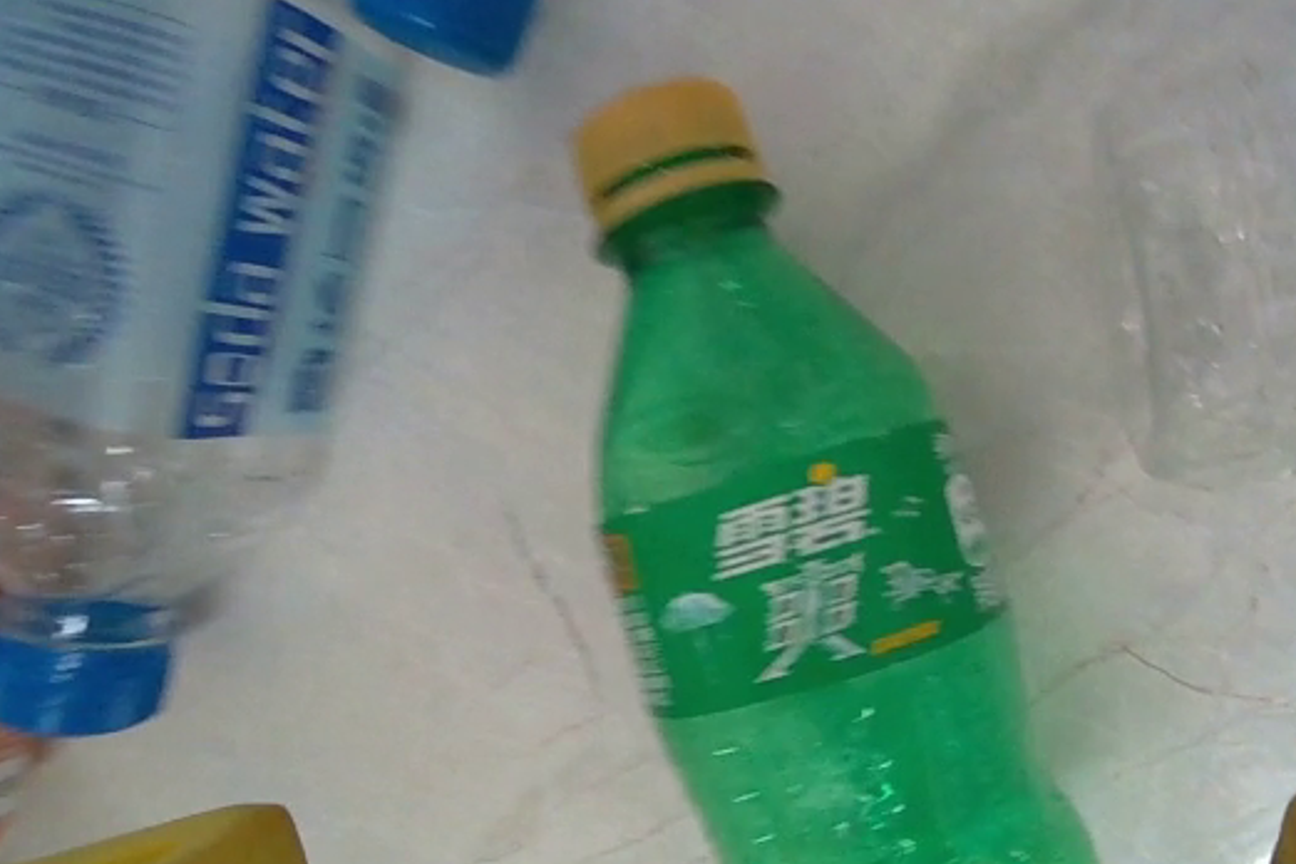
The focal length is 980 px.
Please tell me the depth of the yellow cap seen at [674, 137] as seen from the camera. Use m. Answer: about 0.150m
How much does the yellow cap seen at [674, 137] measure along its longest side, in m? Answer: about 0.028m
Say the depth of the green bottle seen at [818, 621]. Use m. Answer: about 0.132m
